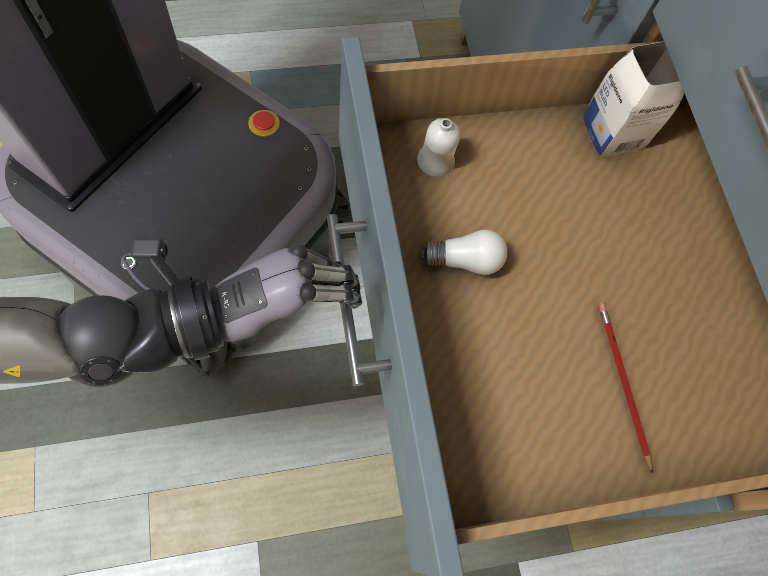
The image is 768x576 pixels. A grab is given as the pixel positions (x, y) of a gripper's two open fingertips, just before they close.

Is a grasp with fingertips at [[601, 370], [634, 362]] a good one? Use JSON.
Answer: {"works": true}

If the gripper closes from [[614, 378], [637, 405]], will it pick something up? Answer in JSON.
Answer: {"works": false, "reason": "slips"}

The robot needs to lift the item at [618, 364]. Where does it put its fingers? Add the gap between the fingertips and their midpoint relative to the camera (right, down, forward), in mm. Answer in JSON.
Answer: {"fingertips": [[602, 391], [646, 385]], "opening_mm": 47, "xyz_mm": [243, 101, 658]}

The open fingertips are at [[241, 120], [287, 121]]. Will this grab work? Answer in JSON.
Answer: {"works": true}

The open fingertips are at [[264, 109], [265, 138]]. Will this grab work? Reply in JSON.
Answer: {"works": true}

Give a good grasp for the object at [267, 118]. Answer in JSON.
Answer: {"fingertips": [[246, 125], [282, 121]]}

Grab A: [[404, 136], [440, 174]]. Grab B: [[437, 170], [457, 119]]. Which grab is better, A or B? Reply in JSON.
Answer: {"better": "B", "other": "misses"}

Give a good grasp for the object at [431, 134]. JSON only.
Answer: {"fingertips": [[415, 135], [465, 149]]}

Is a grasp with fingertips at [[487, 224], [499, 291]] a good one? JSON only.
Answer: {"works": true}

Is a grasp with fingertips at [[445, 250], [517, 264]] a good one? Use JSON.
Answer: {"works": false, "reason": "slips"}

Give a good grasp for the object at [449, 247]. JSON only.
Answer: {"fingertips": [[461, 281], [463, 229]]}

